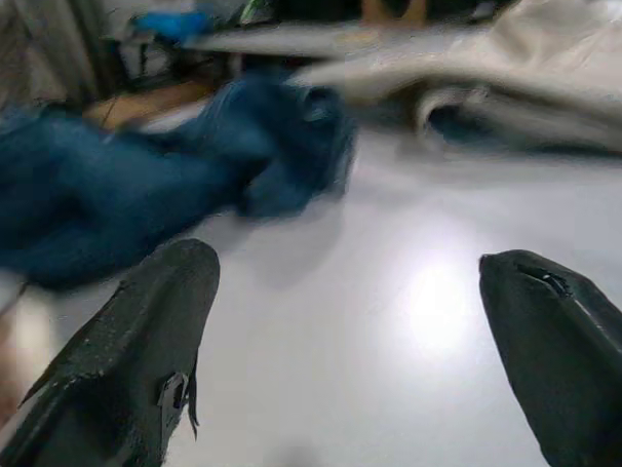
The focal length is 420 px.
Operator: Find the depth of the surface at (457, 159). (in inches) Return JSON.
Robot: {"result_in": 16.3}
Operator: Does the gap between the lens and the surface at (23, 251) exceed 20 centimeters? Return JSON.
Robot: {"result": true}
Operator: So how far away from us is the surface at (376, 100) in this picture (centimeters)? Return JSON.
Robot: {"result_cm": 48.9}
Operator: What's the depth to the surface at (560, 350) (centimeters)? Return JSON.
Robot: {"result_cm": 7.0}
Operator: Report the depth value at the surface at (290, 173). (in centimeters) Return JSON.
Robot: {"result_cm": 34.4}
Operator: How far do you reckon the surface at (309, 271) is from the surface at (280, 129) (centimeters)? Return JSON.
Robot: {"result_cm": 12.2}
